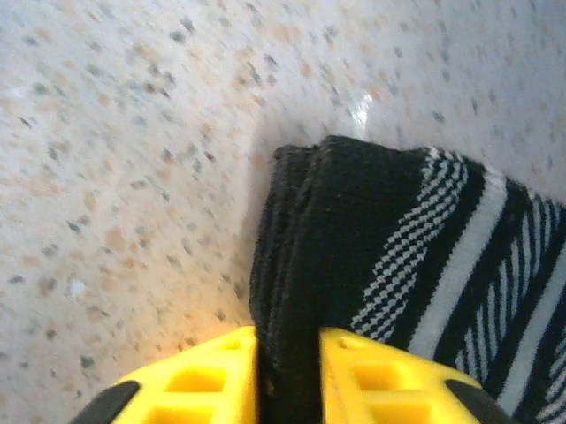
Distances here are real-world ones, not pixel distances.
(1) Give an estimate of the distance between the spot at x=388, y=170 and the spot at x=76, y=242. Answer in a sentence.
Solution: The distance from the spot at x=388, y=170 to the spot at x=76, y=242 is 7.4 cm.
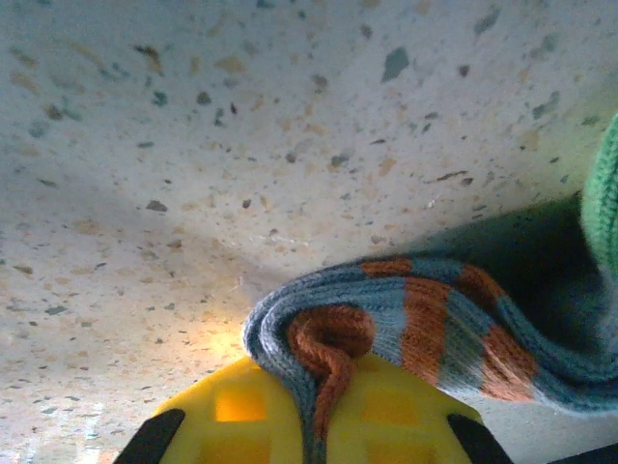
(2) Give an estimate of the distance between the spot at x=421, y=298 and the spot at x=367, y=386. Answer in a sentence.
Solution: The distance from the spot at x=421, y=298 to the spot at x=367, y=386 is 2.2 cm.
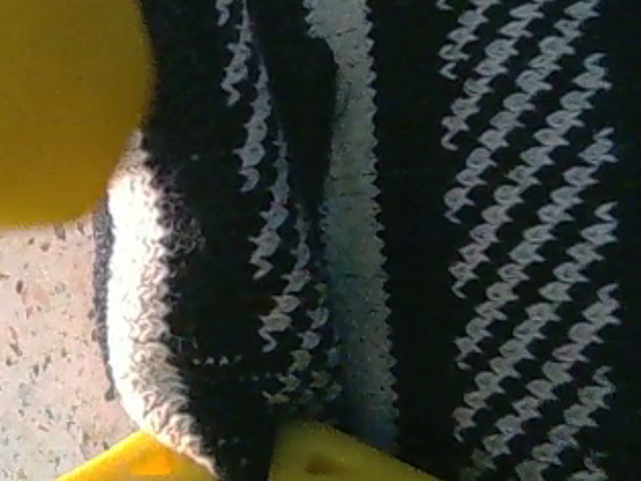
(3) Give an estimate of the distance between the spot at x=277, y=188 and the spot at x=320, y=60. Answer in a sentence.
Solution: The distance from the spot at x=277, y=188 to the spot at x=320, y=60 is 2.4 cm.
